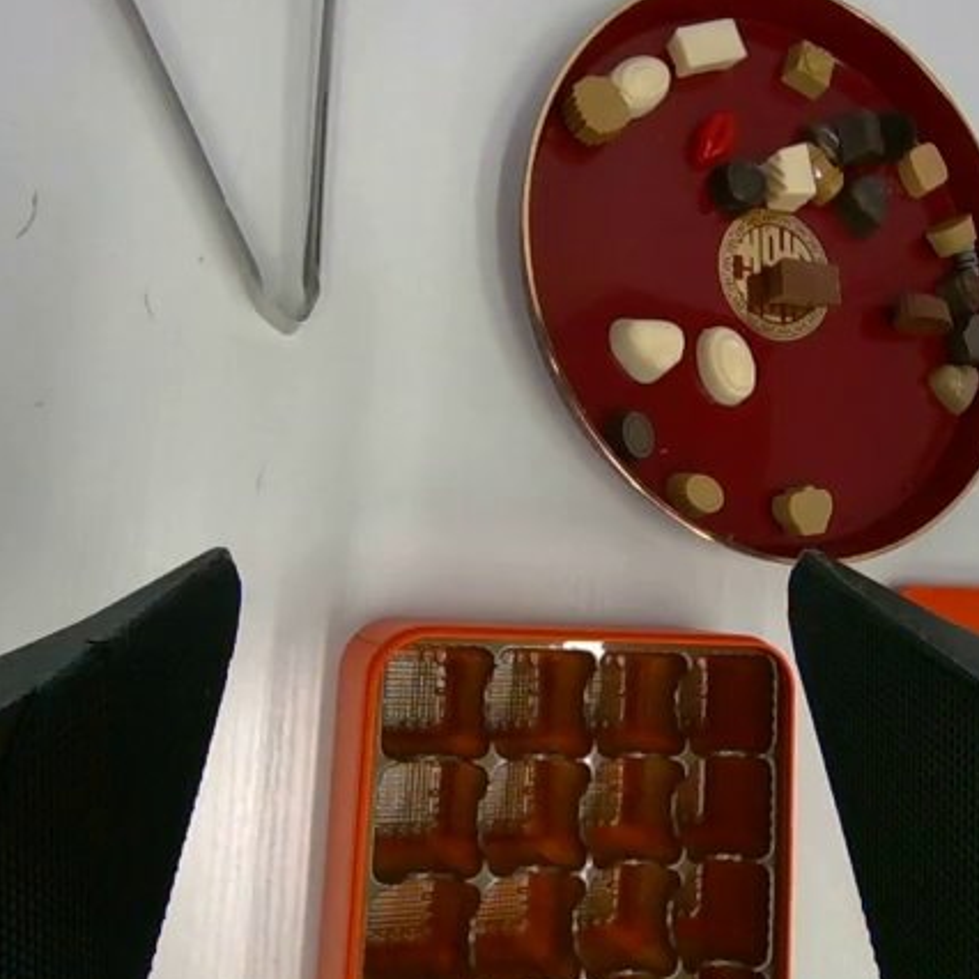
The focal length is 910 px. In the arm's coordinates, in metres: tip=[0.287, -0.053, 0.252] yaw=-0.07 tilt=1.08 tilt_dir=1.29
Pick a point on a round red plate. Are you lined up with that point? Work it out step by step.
Round red plate: pixel (619, 228)
Where the gripper would land if it went straight down: (307, 596)
Offset right in the picture ~ 0.141 m
Offset up in the picture ~ 0.175 m
Picture right, in the arm's axes = (cos(yaw), sin(yaw)) = (cos(-0.07), sin(-0.07)) = (0.998, -0.070)
Picture up, in the arm's axes = (-sin(yaw), cos(yaw)) = (0.070, 0.998)
Move = offset right * picture right + offset up * picture up = 0.141 * (0.998, -0.070) + 0.175 * (0.070, 0.998) = (0.153, 0.165) m
Goal = tip + move = (0.287, -0.053) + (0.153, 0.165) = (0.440, 0.112) m
Length of the move = sqrt(0.153**2 + 0.165**2) = 0.225 m
Lined up (within 0.02 m)? 0.225 >= 0.02, so no
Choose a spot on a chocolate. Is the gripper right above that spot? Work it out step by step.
Chocolate: pixel (738, 184)
Where the gripper would land if it went straight down: (307, 596)
Offset right in the picture ~ 0.200 m
Offset up in the picture ~ 0.202 m
Picture right, in the arm's axes = (cos(yaw), sin(yaw)) = (cos(-0.07), sin(-0.07)) = (0.998, -0.070)
Picture up, in the arm's axes = (-sin(yaw), cos(yaw)) = (0.070, 0.998)
Move = offset right * picture right + offset up * picture up = 0.200 * (0.998, -0.070) + 0.202 * (0.070, 0.998) = (0.214, 0.188) m
Goal = tip + move = (0.287, -0.053) + (0.214, 0.188) = (0.501, 0.135) m
Length of the move = sqrt(0.214**2 + 0.188**2) = 0.285 m
Lined up (within 0.02 m)? 0.285 >= 0.02, so no
